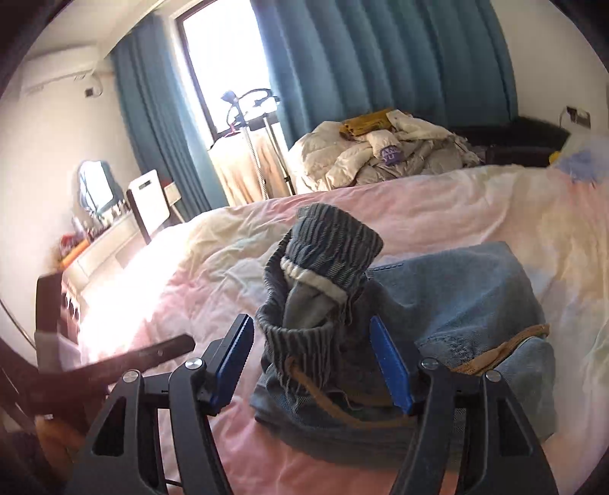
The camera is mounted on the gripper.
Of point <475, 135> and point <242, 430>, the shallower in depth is point <242, 430>.
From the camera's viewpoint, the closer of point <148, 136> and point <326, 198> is point <326, 198>.
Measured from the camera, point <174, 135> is 4.6 feet away.
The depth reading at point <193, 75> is 4.1 feet.
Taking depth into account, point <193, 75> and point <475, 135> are 7.0 feet apart.
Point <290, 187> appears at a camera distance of 4.3 feet.
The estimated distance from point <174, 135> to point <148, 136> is 1.1 feet.
